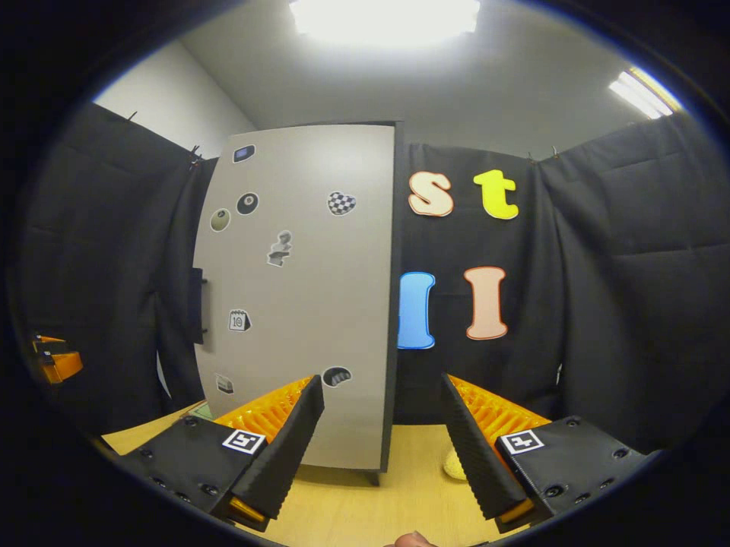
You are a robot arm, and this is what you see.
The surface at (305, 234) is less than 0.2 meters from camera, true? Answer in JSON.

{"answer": false}

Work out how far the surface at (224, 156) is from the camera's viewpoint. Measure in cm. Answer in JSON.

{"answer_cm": 43.1}

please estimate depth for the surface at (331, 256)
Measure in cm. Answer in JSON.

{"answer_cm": 38.8}

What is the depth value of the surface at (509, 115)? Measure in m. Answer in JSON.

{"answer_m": 1.193}

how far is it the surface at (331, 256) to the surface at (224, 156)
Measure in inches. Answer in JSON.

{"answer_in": 15.2}

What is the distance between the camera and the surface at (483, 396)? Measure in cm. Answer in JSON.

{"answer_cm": 10.4}

